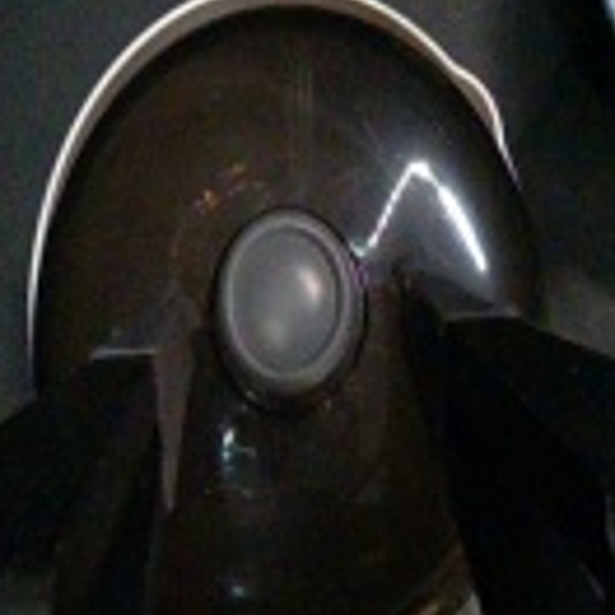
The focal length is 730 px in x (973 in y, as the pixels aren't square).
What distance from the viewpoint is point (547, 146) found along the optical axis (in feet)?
0.627

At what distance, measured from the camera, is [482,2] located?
19.1 cm

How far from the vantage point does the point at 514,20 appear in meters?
0.192

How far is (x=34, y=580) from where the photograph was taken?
72mm

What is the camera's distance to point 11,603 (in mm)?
71

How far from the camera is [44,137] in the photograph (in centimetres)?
18.7

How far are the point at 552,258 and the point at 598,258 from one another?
12mm

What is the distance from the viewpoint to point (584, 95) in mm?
192

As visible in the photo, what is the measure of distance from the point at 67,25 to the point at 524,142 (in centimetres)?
12.3

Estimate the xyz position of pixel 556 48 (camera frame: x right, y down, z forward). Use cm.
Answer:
(6.6, -5.2, 19.2)

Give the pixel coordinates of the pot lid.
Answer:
(281,309)

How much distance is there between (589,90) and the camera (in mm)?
192

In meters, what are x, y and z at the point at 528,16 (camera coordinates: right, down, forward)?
(0.059, -0.058, 0.192)
